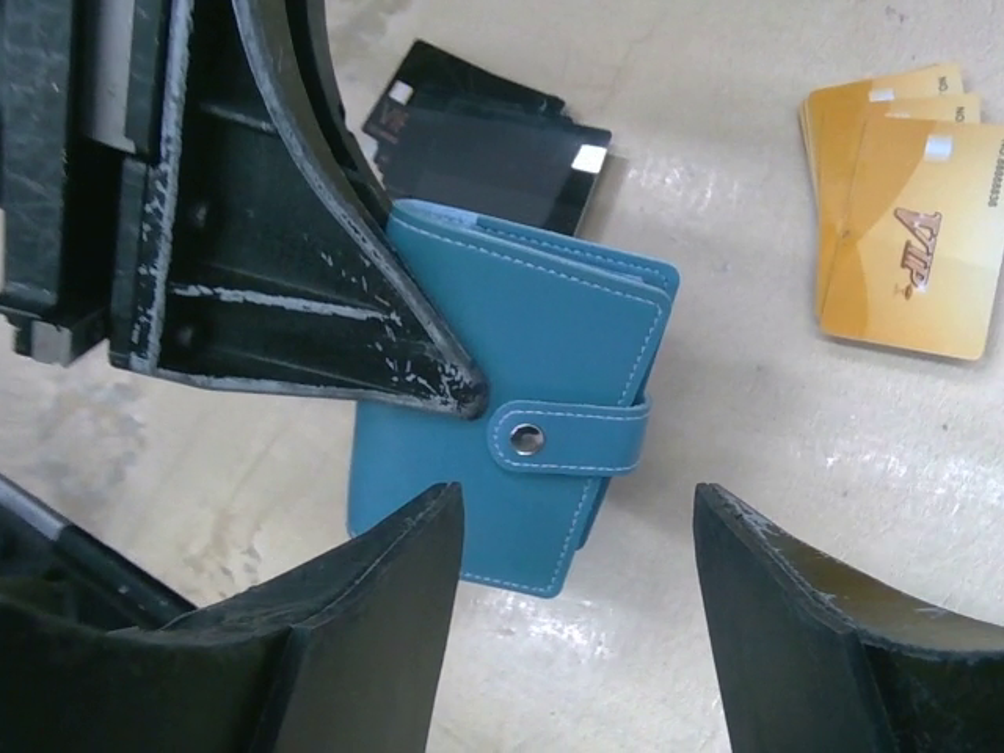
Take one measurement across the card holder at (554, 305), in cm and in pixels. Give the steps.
Actual span ≈ 10.6 cm
Edges: (462, 572), (539, 229)
Apparent span = √((539 - 462)² + (572 - 229)²) = 352 px
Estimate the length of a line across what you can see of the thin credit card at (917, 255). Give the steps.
Actual span ≈ 8.4 cm
Edges: (899, 347), (945, 123)
Apparent span = √((945 - 899)² + (347 - 123)²) = 229 px
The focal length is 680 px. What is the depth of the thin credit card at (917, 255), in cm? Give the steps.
Depth = focal length · actual span / apparent span = 680 · 8.4 / 229 = 24.9 cm
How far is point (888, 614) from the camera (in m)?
0.08
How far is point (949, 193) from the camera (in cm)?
24.1
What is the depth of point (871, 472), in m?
0.25
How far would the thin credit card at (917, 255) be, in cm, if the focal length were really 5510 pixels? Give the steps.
Depth = focal length · actual span / apparent span = 5510 · 8.4 / 229 = 202.1 cm
